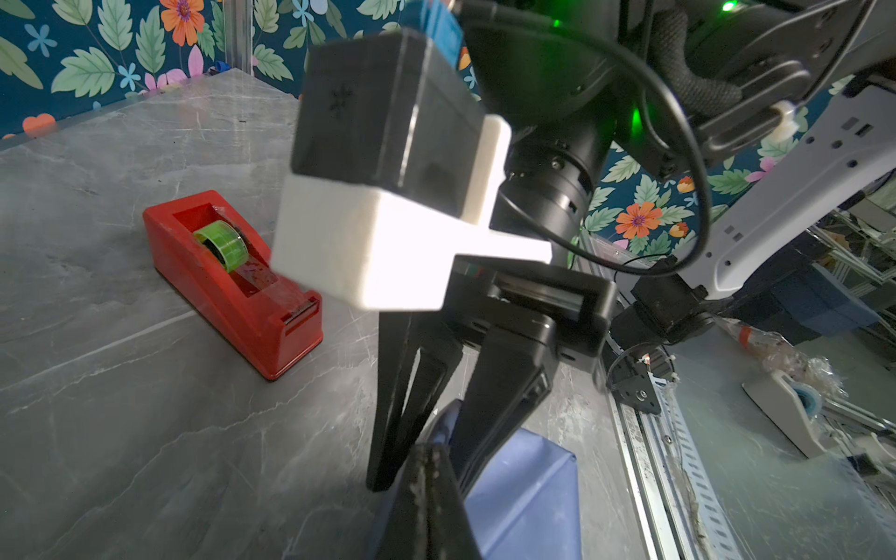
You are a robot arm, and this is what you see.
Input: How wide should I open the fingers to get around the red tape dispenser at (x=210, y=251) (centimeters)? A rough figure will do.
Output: 8 cm
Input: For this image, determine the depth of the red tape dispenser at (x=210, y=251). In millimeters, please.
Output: 248 mm
